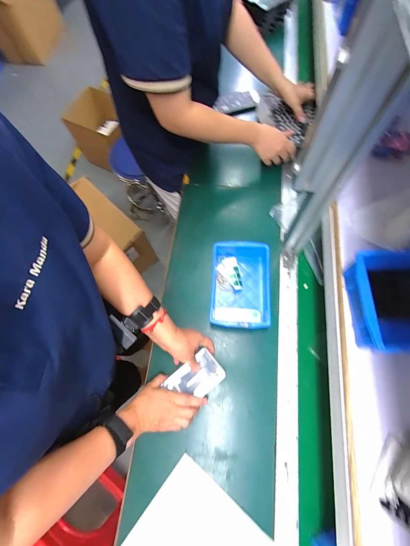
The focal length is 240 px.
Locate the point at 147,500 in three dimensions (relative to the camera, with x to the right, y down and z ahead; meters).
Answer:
(-0.114, 0.455, 0.486)

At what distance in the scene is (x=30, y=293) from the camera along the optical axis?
0.746 feet

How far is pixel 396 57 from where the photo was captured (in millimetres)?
241

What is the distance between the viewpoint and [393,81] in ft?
0.855

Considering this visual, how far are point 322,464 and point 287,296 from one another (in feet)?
1.231

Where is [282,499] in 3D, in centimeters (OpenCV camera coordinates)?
(15.3, 44.8, 48.1)

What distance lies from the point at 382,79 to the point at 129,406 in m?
0.604

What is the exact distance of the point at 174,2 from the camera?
0.372 meters

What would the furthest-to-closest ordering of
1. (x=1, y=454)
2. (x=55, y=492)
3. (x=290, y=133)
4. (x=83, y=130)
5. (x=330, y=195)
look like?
1. (x=83, y=130)
2. (x=290, y=133)
3. (x=330, y=195)
4. (x=55, y=492)
5. (x=1, y=454)

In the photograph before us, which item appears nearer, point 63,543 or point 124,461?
point 63,543

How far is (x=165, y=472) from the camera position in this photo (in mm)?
495

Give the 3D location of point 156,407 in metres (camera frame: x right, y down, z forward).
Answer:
(-0.094, 0.260, 0.470)

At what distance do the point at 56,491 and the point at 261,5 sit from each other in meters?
1.473

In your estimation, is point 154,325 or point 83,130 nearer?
point 154,325

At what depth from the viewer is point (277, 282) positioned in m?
0.651

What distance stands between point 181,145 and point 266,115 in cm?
29.6

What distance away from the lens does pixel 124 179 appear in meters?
1.216

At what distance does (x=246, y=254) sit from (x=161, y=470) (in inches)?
20.31

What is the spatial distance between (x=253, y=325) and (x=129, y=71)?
539 mm

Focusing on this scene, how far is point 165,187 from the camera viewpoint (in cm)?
82.7

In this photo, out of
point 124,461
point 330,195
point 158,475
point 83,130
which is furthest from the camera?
point 83,130

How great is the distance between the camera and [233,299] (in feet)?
2.002

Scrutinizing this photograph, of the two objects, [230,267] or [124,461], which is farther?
[124,461]
